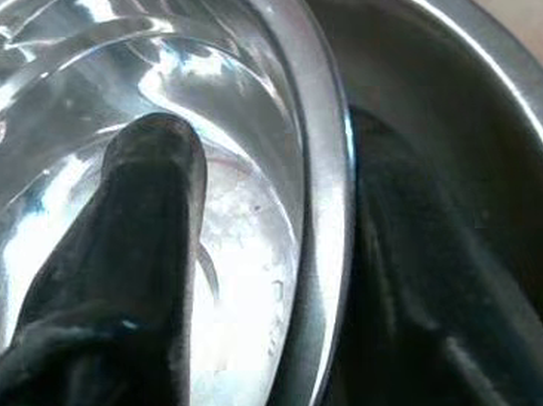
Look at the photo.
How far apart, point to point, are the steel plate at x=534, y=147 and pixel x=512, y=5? about 2.6 inches
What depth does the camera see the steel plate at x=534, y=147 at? about 3.4 inches
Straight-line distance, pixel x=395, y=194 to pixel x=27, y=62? about 4.8 inches
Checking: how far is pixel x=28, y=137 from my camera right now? about 6.5 inches
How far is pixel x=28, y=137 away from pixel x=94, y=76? about 1.1 inches
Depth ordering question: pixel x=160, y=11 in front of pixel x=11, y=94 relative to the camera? yes
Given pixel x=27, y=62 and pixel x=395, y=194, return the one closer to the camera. pixel x=395, y=194
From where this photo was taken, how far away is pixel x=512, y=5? about 5.5 inches
